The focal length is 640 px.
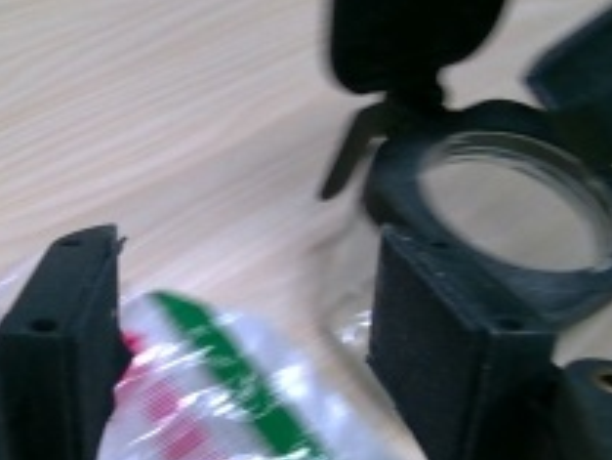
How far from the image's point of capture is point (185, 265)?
260 millimetres

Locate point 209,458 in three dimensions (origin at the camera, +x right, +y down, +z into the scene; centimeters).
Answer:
(-2.5, 5.9, 15.8)

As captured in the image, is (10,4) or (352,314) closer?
(352,314)

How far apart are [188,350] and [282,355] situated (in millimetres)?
27

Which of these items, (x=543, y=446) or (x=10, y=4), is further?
(x=10, y=4)

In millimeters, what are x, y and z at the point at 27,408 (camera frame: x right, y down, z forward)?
(-33, 21, 70)

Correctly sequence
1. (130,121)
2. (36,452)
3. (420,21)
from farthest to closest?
(130,121)
(420,21)
(36,452)

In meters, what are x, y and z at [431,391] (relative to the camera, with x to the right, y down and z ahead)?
(0.017, 0.022, 0.089)

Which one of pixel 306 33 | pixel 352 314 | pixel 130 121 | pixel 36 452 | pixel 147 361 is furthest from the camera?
pixel 306 33

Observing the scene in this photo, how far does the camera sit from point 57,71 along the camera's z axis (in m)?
0.329

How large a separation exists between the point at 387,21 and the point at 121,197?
14.2cm

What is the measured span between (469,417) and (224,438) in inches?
3.72

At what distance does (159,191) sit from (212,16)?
152 mm

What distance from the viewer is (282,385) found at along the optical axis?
0.557 feet

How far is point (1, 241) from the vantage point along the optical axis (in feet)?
0.817

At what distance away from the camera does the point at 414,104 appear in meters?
0.217

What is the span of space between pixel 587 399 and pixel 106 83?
0.999 feet

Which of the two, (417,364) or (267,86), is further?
(267,86)

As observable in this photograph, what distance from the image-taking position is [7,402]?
0.230 ft

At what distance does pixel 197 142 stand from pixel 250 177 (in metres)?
0.034

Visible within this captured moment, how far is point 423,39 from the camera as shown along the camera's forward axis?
0.686 feet

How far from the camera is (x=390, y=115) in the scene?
0.719ft

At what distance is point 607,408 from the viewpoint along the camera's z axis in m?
0.071
